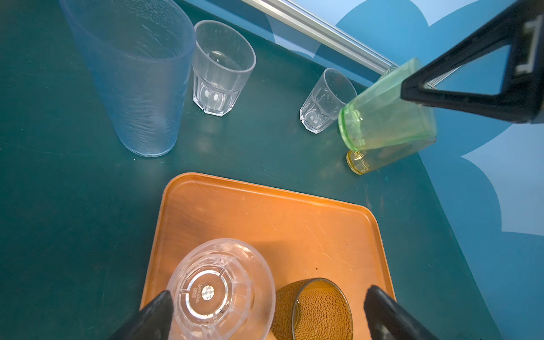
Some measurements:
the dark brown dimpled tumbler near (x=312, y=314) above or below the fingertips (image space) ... below
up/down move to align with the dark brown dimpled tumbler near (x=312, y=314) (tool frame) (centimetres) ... down 14.0
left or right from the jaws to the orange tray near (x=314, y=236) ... right
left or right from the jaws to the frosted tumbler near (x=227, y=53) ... left
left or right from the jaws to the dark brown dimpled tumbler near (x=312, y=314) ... right
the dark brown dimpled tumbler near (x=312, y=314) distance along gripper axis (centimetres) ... 7.8
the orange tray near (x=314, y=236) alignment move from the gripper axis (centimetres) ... right 7.8; down 11.6
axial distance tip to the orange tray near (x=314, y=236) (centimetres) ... 17.9
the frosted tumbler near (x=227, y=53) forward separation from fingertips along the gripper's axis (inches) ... 11.1
